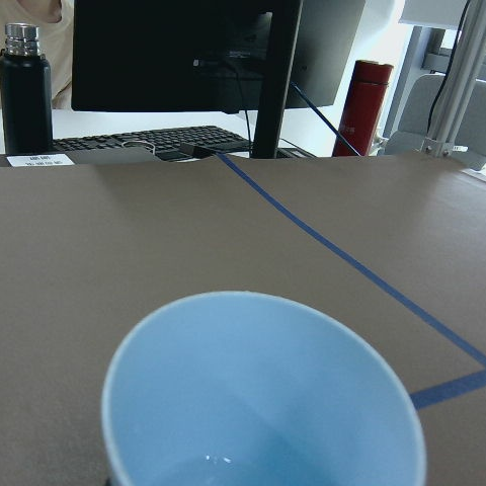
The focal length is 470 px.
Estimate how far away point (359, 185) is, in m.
0.588
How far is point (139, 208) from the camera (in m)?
0.454
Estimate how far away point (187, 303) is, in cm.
17.4
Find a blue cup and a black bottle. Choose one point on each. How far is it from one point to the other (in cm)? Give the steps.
Blue cup: at (277, 400), depth ≈ 18.6 cm
Black bottle: at (25, 80), depth ≈ 65.2 cm
Difference in the image plane ≈ 39.4 cm
Depth difference = 65.2 - 18.6 = 46.6 cm
Total distance = sqrt(difference in the image plane^2 + depth difference^2) = sqrt(39.4^2 + 46.6^2) = 61.0 cm
